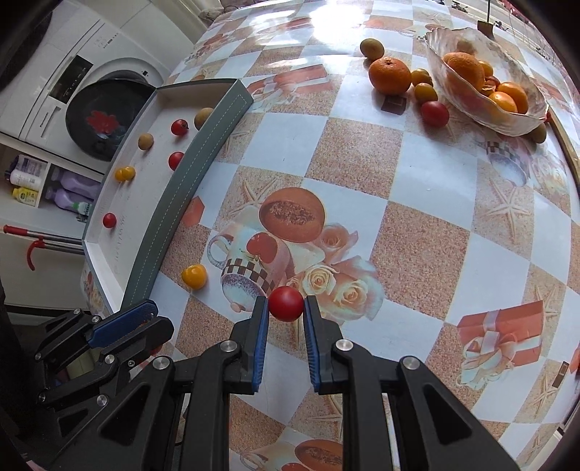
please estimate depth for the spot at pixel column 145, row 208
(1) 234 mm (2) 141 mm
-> (1)
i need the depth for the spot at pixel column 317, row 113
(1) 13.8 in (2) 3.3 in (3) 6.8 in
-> (3)
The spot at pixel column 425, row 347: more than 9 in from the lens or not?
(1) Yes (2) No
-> (2)
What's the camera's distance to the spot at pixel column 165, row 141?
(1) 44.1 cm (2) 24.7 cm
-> (2)
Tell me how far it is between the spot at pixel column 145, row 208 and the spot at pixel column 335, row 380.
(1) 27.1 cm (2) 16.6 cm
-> (1)
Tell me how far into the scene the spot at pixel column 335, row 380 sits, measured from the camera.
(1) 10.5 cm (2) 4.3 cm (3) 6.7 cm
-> (3)
